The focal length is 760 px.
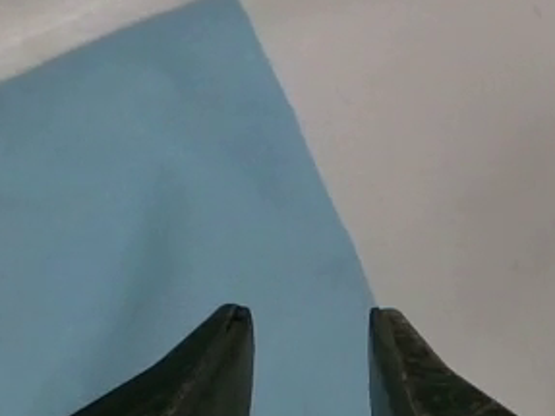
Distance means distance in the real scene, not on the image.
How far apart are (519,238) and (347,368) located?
5.96 inches

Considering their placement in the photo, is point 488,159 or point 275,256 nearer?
point 275,256

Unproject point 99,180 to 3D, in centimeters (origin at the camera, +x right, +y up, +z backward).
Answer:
(-7.6, 1.1, -33.2)

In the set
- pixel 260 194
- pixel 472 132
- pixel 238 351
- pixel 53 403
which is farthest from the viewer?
pixel 472 132

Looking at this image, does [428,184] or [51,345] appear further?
[428,184]

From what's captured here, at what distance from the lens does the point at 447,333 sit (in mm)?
424

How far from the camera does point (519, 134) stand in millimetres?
462

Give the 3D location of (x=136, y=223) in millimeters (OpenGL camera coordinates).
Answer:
(-61, -7, -336)

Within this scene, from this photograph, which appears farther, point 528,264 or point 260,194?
point 528,264

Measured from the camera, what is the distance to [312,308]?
0.370 metres

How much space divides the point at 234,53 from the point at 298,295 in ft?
0.399

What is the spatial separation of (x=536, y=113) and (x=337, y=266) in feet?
0.603

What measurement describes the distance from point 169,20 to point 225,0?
1.28 inches

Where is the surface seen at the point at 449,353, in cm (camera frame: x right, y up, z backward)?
(9.9, -8.3, -42.4)

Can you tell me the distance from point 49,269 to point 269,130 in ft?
0.410

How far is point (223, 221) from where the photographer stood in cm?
35.5

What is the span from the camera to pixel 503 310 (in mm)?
444

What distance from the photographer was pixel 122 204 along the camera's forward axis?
1.099 ft

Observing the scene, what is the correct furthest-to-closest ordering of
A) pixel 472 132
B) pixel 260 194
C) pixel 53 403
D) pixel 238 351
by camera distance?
pixel 472 132, pixel 260 194, pixel 53 403, pixel 238 351

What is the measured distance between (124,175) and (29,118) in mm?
45

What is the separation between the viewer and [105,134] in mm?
337

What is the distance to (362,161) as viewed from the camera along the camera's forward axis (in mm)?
408

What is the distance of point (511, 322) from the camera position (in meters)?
0.446
